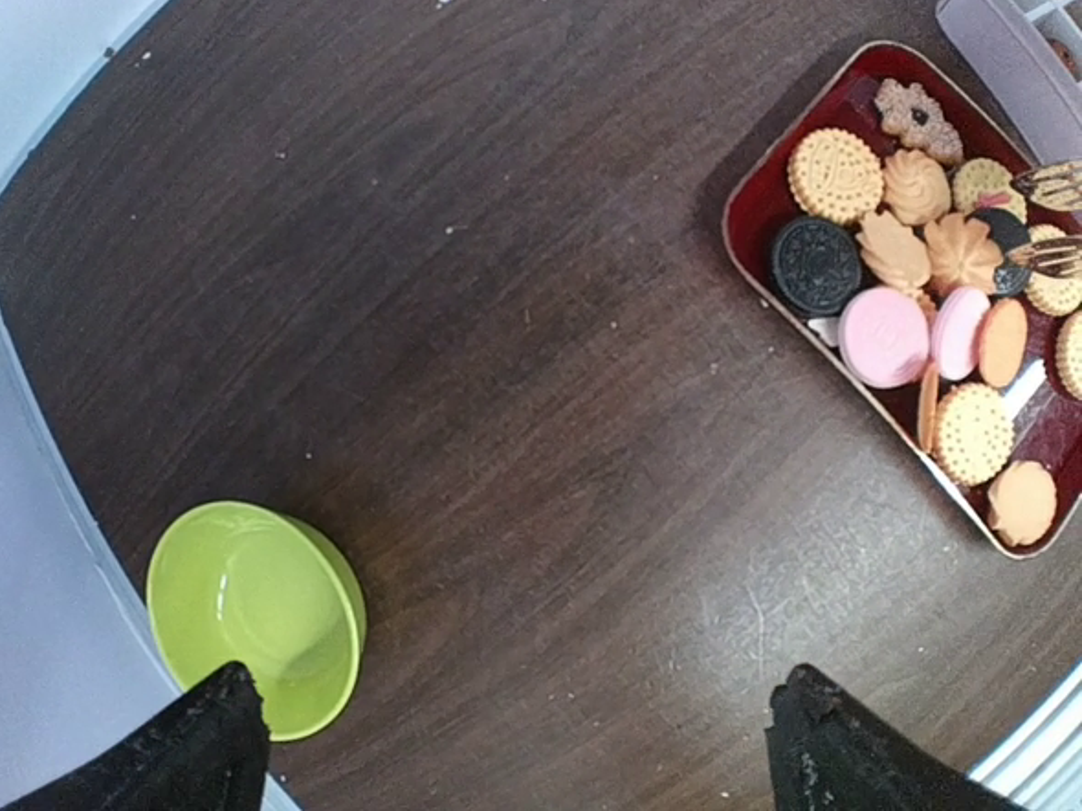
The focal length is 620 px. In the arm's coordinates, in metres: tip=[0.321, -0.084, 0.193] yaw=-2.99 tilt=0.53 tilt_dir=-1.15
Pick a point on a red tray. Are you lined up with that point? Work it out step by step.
Red tray: pixel (1048, 417)
Spot straight below the gripper: (579, 539)
Error right in the image: about 0.252 m
Error up in the image: about 0.052 m
Image right, in the arm's axes = (cos(yaw), sin(yaw)) = (cos(-2.99), sin(-2.99)) = (-0.989, -0.151)
Image up, in the arm's axes = (-sin(yaw), cos(yaw)) = (0.151, -0.989)
Move = error right * image right + error up * image up = 0.252 * (-0.989, -0.151) + 0.052 * (0.151, -0.989) = (-0.241, -0.089) m
Target = tip + move = (0.321, -0.084) + (-0.241, -0.089) = (0.080, -0.173) m
Distance to move = sqrt((-0.241)^2 + (-0.089)^2) = 0.257 m
Lined up (within 0.02 m)? 0.257 >= 0.02, so no
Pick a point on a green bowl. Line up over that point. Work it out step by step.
Green bowl: pixel (248, 586)
Spot straight below the gripper: (579, 539)
Error right in the image: about -0.163 m
Error up in the image: about -0.032 m
Image right, in the arm's axes = (cos(yaw), sin(yaw)) = (cos(-2.99), sin(-2.99)) = (-0.989, -0.151)
Image up, in the arm's axes = (-sin(yaw), cos(yaw)) = (0.151, -0.989)
Move = error right * image right + error up * image up = -0.163 * (-0.989, -0.151) + (-0.032) * (0.151, -0.989) = (0.156, 0.056) m
Target = tip + move = (0.321, -0.084) + (0.156, 0.056) = (0.477, -0.028) m
Distance to move = sqrt(0.156^2 + 0.056^2) = 0.166 m
Lined up before moving (within 0.02 m)? 0.166 >= 0.02, so no
